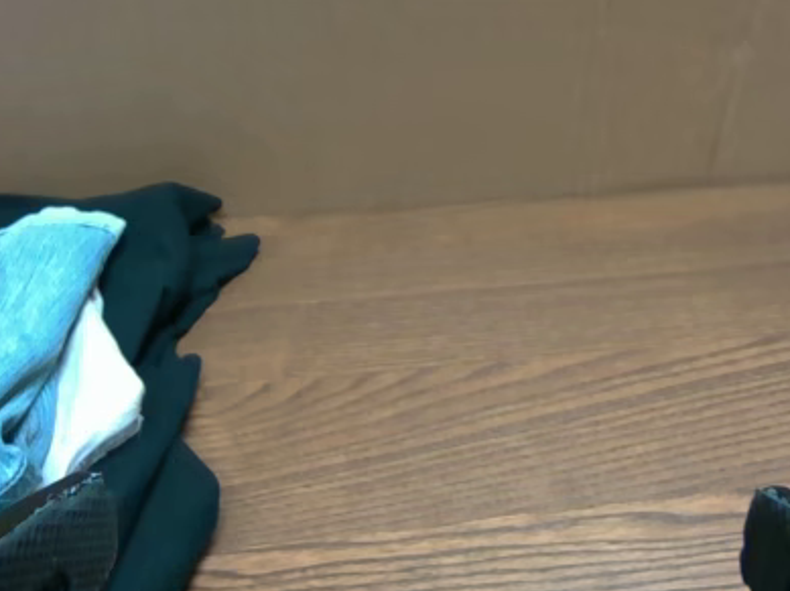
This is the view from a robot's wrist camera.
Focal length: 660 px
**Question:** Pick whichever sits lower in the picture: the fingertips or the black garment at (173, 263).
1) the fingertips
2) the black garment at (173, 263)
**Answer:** 1) the fingertips

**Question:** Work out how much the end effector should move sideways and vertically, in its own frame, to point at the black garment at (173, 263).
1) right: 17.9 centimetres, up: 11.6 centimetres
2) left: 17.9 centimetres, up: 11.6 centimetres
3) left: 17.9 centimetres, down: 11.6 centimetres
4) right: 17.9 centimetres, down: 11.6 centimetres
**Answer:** 3) left: 17.9 centimetres, down: 11.6 centimetres

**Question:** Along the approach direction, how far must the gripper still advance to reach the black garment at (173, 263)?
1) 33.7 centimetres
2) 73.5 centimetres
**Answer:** 1) 33.7 centimetres

